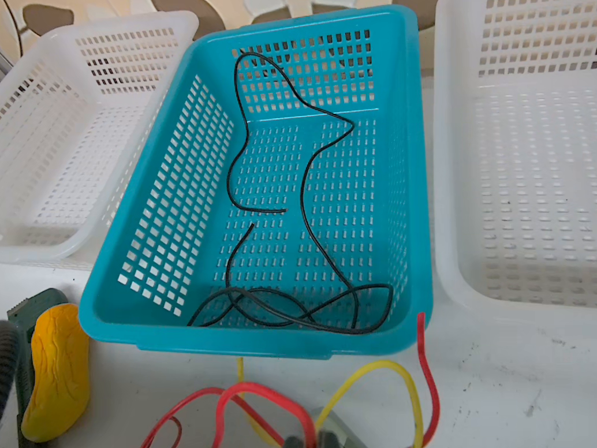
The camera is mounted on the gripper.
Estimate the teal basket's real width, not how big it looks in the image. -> 10.2 in
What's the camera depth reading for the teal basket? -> 17.5 in
